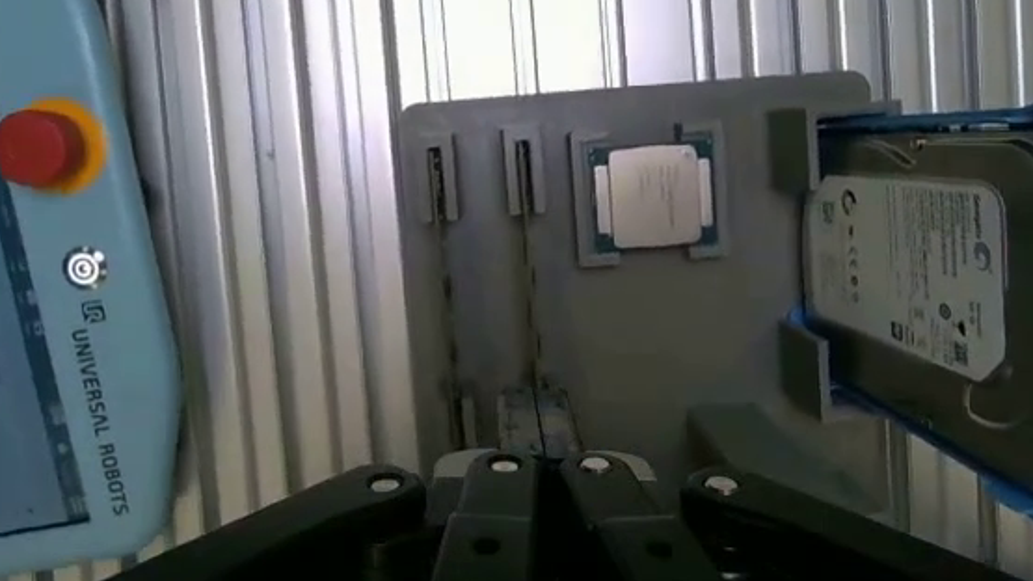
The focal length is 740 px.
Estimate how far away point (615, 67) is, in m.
0.328
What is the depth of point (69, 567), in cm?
33.6
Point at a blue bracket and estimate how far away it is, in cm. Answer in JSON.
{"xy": [948, 121], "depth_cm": 22.3}
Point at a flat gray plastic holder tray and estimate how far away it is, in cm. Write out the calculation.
Position in the image: (663, 345)
Edge pixels: (409, 296), (799, 284)
Apparent size = sqrt((799 - 409)**2 + (296 - 284)**2) = 390 px
Actual size ~ 17.4 cm
Depth = focal length * actual size / apparent size = 740 * 17.4 / 390 = 33.0 cm
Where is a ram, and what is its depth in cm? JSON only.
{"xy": [529, 287], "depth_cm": 32.1}
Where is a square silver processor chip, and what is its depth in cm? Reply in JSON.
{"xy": [656, 196], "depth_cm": 30.8}
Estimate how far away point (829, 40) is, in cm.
32.9
